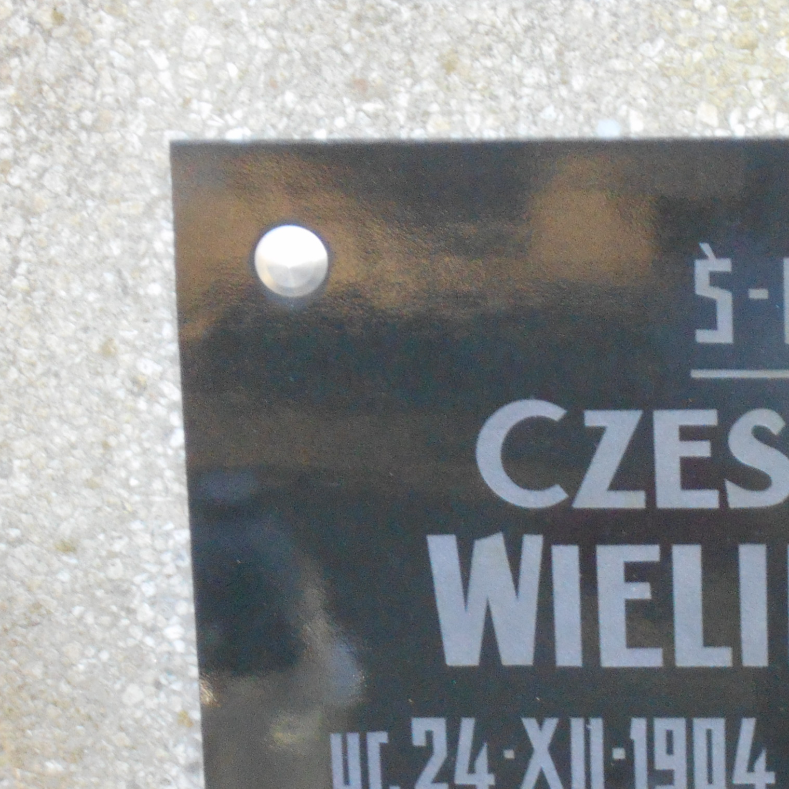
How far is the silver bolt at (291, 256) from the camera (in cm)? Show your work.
Opposite edges: (253, 261), (329, 261)
True span: about 2.7 cm
Span in pixels = 329 - 253 = 76 px
Focal length: about 5420 px
Depth = focal length * true span / span in pixels = 5420 * 2.7 / 76 = 192.6 cm
